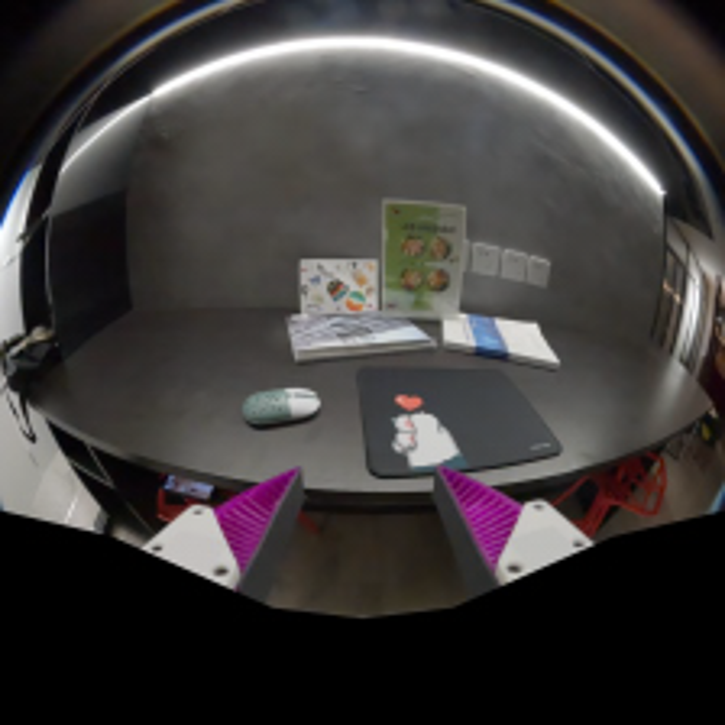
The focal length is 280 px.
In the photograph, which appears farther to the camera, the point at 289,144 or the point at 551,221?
the point at 551,221

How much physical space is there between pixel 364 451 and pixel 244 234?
0.686 meters

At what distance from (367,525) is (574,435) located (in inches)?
44.85

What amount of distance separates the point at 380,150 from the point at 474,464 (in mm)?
757

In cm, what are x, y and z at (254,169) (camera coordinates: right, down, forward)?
(-30.5, -53.7, 61.3)

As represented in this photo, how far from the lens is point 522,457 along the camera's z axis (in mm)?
317

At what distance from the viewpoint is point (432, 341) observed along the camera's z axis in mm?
611

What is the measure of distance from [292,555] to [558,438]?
3.866 feet

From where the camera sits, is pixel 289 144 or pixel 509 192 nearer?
pixel 289 144

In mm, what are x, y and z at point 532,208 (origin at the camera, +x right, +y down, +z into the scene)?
(523, -472, 660)

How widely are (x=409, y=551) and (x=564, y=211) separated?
4.956 ft

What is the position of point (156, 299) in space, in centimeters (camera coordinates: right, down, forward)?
(-71.3, -21.5, 76.8)

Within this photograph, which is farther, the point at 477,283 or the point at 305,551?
the point at 305,551

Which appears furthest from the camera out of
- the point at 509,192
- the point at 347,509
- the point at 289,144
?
the point at 347,509

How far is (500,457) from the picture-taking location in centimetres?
31.9

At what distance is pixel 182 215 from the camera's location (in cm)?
65.0

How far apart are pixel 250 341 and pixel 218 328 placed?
13.8 centimetres

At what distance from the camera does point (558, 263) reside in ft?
2.414

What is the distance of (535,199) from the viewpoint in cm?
64.4

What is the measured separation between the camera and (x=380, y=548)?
1.095m

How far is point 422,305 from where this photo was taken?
0.737 meters

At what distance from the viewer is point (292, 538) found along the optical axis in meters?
1.100

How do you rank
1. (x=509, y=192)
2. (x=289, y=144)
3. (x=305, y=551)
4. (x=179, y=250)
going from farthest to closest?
1. (x=305, y=551)
2. (x=179, y=250)
3. (x=509, y=192)
4. (x=289, y=144)
